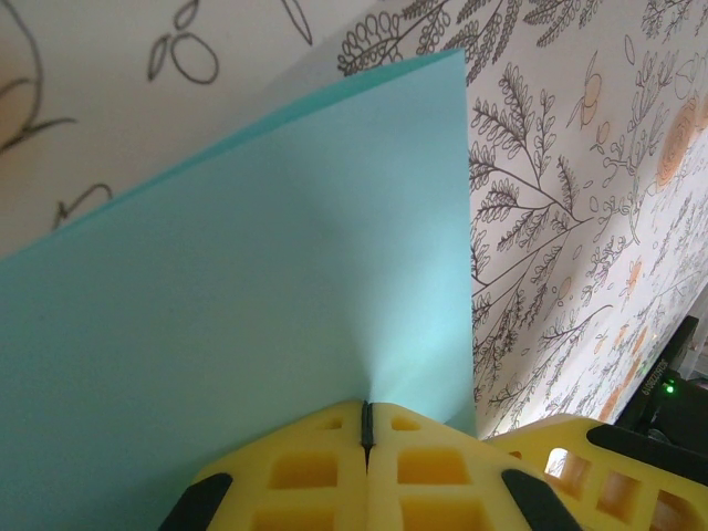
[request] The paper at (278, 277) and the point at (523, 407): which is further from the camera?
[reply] The point at (523, 407)
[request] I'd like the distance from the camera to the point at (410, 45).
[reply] 0.068 m
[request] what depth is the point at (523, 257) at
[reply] 0.123 m
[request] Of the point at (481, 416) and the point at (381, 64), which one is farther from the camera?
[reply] The point at (481, 416)
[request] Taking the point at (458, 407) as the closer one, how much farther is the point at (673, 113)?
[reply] 0.048 m
